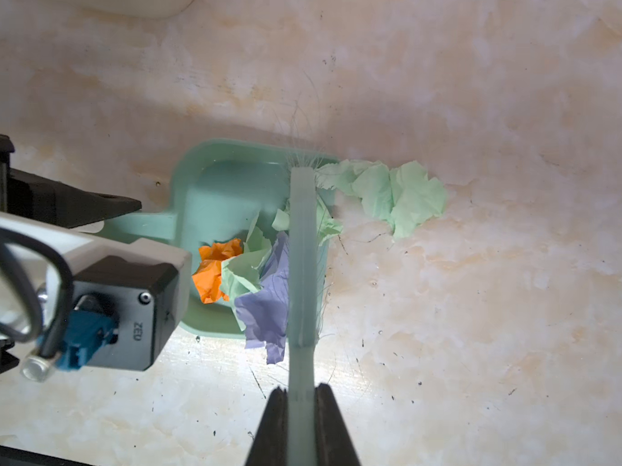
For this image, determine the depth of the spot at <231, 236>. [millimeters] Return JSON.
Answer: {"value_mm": 250}
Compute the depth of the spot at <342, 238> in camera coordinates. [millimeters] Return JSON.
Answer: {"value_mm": 256}
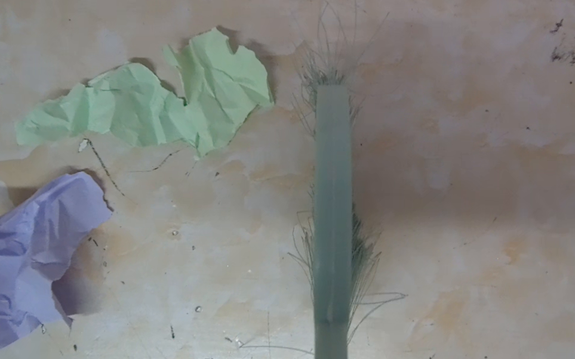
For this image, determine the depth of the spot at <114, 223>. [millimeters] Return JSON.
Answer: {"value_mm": 224}
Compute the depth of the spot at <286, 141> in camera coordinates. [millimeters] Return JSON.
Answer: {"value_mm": 217}
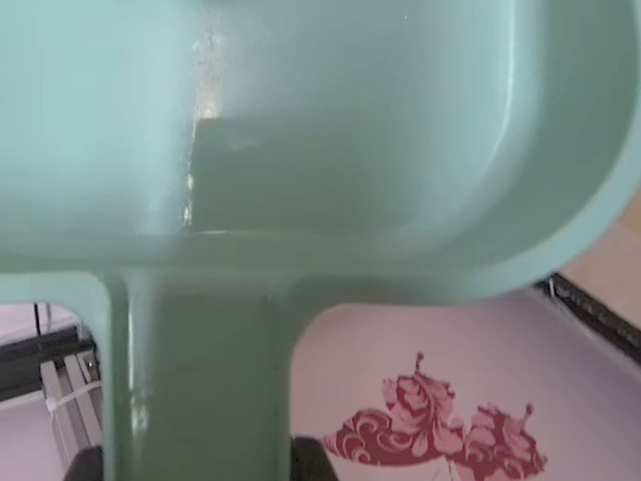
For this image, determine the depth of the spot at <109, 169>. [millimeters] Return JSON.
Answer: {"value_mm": 123}
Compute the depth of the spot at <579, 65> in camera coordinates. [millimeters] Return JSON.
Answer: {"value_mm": 119}
